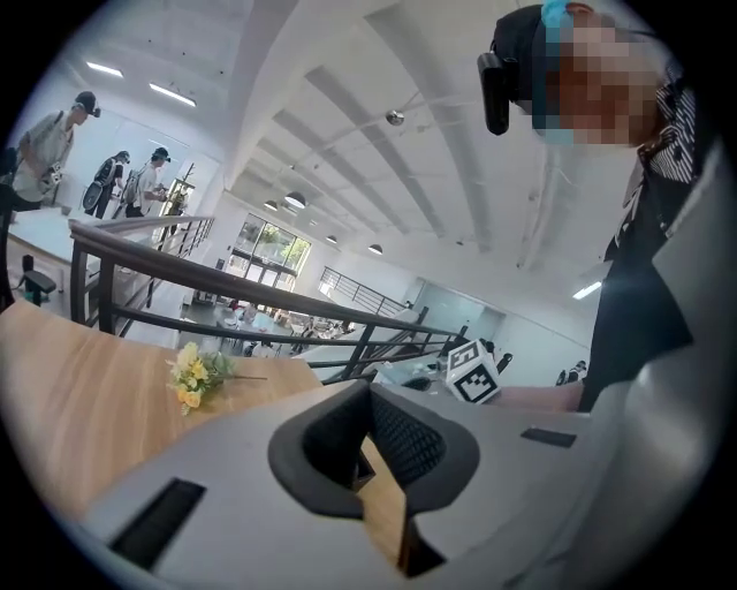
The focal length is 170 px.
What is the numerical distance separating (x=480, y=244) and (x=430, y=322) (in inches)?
111.80

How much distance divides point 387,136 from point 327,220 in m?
4.74

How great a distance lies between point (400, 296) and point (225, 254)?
7.02 m

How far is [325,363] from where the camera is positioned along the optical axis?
42.79 inches

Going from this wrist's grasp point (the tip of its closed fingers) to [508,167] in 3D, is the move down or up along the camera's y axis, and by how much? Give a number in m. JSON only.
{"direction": "up", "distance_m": 1.927}

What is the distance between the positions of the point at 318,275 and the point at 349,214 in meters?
2.77

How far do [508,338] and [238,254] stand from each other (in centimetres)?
988.5

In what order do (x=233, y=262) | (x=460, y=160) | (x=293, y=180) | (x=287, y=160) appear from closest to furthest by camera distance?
(x=460, y=160), (x=287, y=160), (x=293, y=180), (x=233, y=262)

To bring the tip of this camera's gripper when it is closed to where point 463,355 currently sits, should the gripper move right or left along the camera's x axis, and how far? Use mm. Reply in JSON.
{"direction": "right", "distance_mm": 145}

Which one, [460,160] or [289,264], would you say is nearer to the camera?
[460,160]

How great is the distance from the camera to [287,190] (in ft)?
19.87

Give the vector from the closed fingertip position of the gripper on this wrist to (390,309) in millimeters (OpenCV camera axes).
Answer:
(852, 610, 5951)

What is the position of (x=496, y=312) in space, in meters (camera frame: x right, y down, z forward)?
(3.786, 0.648, 4.342)

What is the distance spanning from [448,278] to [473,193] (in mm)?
2840

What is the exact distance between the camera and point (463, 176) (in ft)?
7.99

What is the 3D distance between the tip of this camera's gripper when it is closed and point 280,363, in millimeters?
702

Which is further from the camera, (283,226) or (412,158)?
(283,226)

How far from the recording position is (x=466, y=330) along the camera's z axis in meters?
4.70

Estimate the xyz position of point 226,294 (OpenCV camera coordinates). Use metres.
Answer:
(-0.525, 0.014, 0.548)

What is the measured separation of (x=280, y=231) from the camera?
255.30 inches

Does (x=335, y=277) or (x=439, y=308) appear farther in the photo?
(x=335, y=277)

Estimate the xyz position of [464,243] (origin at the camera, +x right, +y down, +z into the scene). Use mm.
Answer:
(3130, -1500, 5021)

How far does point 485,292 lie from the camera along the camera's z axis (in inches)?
176.49

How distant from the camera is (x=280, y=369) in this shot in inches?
24.40

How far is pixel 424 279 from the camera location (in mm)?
5667

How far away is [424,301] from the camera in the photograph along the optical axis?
18.590 ft

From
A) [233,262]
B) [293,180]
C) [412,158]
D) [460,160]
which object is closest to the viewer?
[460,160]
